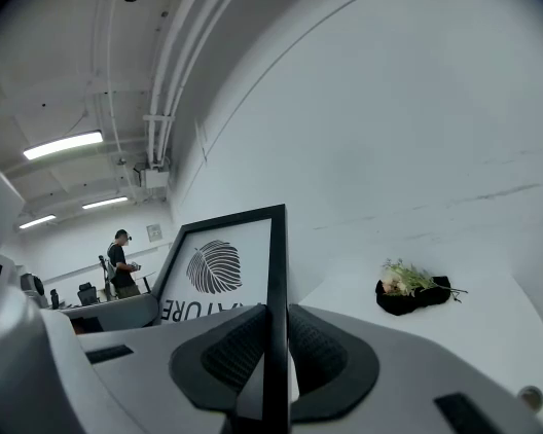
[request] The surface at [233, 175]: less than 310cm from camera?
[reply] Yes.
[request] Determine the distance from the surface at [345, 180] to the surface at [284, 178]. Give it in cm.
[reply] 38.2cm.
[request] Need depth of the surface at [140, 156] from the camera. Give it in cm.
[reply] 262.8cm.
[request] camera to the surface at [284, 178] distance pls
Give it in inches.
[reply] 37.2in.
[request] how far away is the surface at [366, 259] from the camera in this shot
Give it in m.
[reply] 0.642m.
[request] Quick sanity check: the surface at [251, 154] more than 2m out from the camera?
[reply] No.
